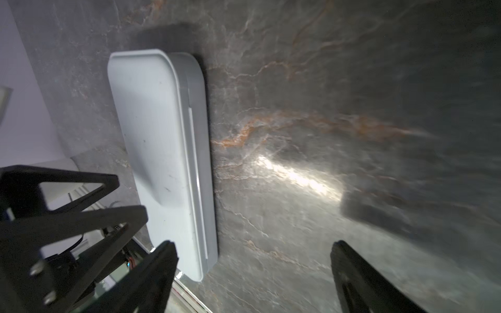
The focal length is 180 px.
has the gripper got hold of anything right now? No, it isn't gripping anything.
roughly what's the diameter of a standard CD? A standard CD is 12 cm across.
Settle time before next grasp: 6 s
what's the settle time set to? 6 seconds
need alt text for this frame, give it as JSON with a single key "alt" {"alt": "A white, rounded rectangular case on a dark marbled surface, with black gripper parts at the edge of the view"}
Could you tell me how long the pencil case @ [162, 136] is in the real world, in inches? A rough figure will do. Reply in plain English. From one end to the other, the pencil case @ [162, 136] is roughly 7 inches.
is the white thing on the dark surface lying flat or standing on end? It's lying flat.
